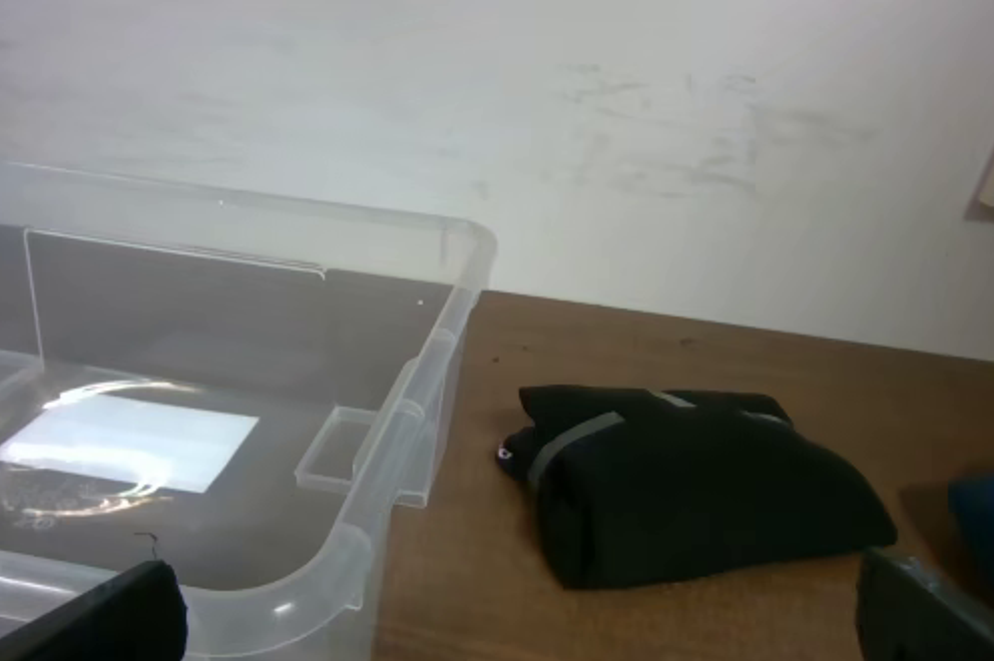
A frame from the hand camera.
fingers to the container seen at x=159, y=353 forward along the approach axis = 12.4 in.
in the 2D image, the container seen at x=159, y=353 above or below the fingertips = Above.
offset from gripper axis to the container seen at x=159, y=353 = 8.8 in to the left, 4.1 in down.
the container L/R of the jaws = Left.
